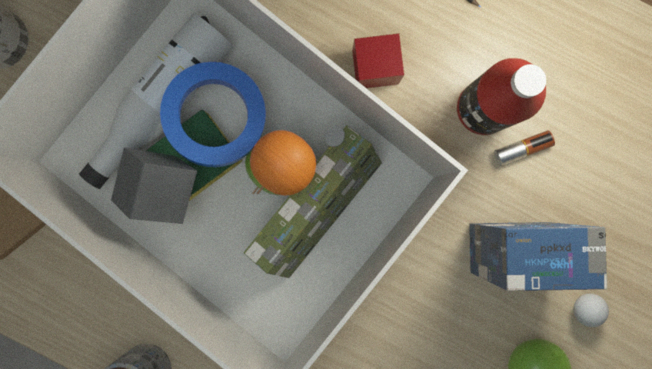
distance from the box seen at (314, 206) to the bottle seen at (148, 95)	9.1 inches
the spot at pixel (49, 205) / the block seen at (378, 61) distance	15.4 inches
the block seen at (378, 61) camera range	29.8 inches
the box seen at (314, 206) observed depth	28.2 inches
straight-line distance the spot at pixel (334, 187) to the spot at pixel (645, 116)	16.1 inches
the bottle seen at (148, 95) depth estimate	29.6 inches
